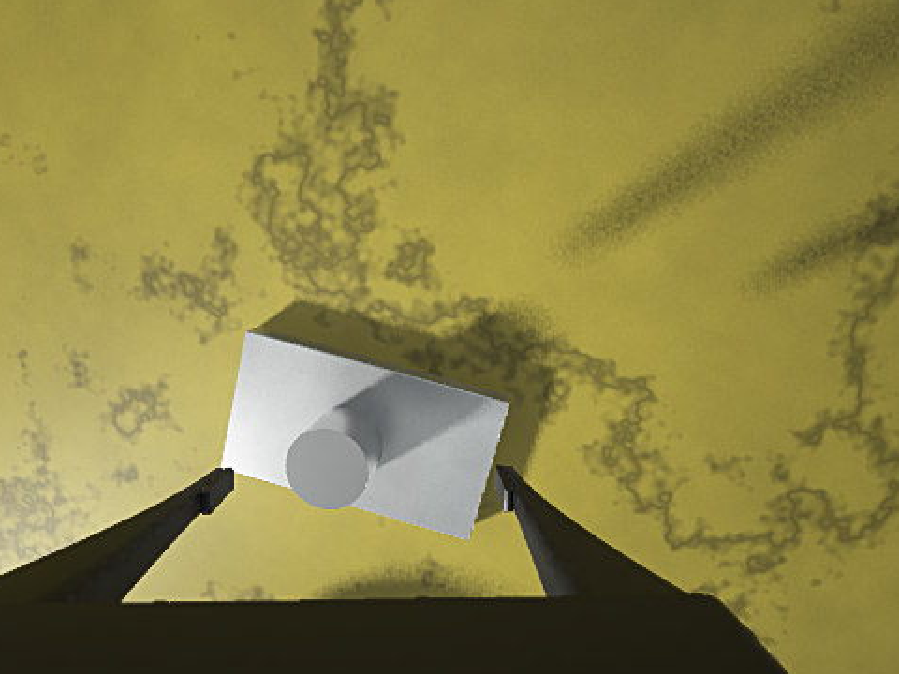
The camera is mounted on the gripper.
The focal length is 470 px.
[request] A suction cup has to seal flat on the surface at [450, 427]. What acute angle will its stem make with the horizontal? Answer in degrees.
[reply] About 90°.
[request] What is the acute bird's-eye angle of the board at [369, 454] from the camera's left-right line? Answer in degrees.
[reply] About 15°.
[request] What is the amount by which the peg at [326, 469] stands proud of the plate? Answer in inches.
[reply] About 1 in.
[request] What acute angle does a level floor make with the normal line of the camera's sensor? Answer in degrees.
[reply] About 80°.
